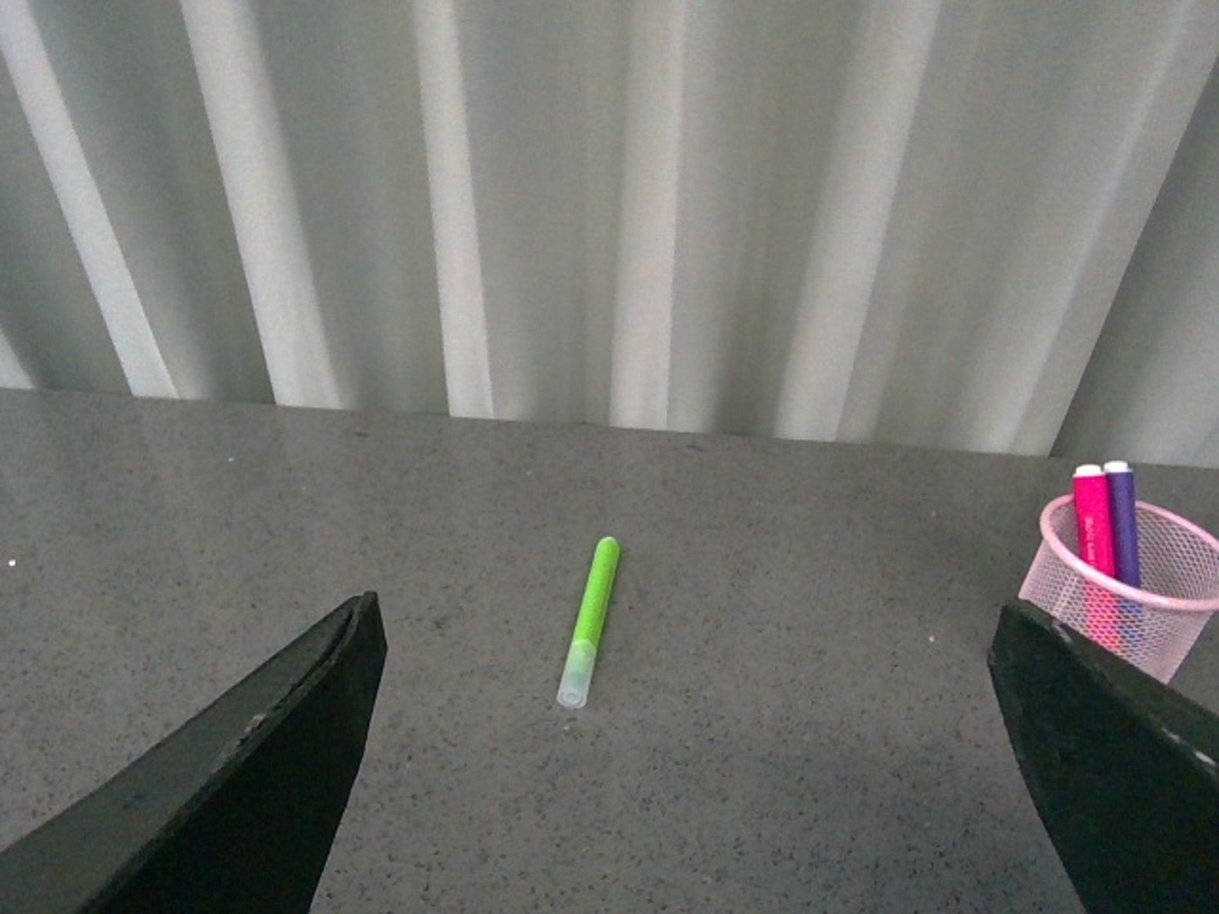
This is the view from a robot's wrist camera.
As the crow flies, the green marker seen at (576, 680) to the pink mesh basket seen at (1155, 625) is 12 inches.
